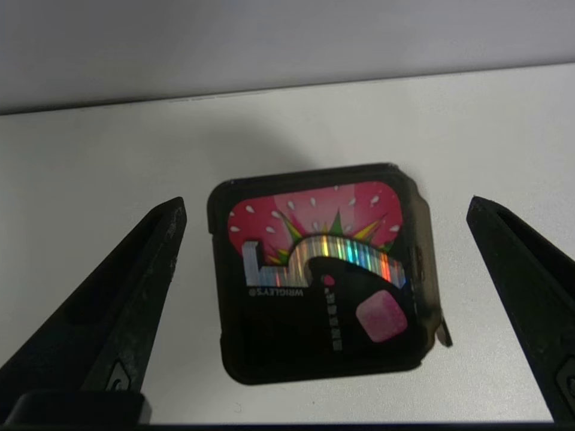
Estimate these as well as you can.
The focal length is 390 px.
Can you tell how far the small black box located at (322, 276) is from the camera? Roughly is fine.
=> I'd estimate 8 cm.
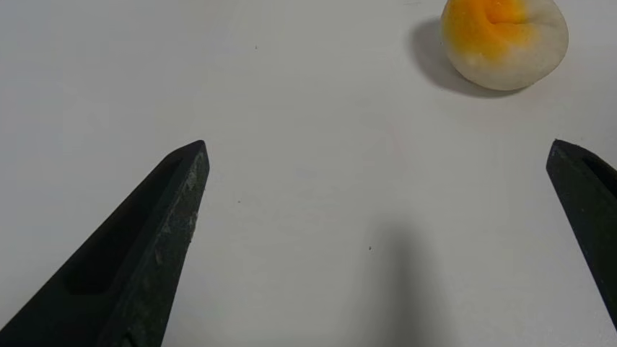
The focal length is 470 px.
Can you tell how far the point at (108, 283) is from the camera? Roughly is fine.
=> I'd estimate 8 cm.
